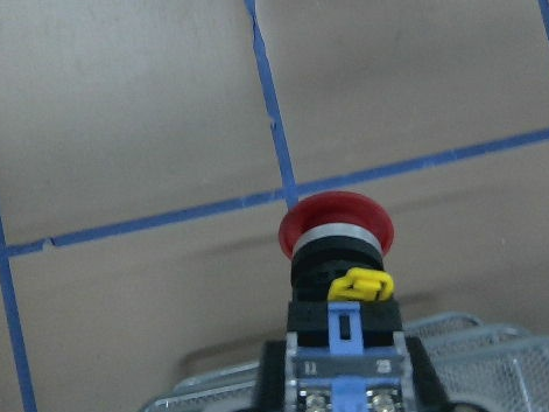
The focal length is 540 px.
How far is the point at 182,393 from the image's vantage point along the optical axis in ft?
1.428

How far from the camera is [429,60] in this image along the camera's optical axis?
1.429ft

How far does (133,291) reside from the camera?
446mm

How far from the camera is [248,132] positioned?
443 millimetres

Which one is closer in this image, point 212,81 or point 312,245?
point 312,245

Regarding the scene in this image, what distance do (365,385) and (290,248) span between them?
79 mm

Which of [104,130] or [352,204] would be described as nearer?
[352,204]

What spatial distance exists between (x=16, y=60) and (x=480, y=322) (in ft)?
1.420

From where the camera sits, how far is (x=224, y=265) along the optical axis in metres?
0.442

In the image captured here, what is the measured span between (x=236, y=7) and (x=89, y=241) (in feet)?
0.742

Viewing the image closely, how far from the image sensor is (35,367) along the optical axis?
0.449m

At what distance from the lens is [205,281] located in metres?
0.443

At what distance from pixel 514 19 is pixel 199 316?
0.354 meters

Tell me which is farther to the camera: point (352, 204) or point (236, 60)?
point (236, 60)

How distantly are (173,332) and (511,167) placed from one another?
0.993 feet

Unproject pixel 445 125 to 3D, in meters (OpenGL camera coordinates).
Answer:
(0.140, 0.066, -0.434)

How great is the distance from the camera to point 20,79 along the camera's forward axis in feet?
1.492

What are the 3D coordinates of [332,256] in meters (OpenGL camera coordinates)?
(0.020, -0.017, -0.182)

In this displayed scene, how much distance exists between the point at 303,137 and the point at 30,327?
10.52 inches

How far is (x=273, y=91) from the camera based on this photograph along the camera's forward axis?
0.442 metres

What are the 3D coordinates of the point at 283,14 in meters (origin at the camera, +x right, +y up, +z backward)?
(0.008, 0.159, -0.443)
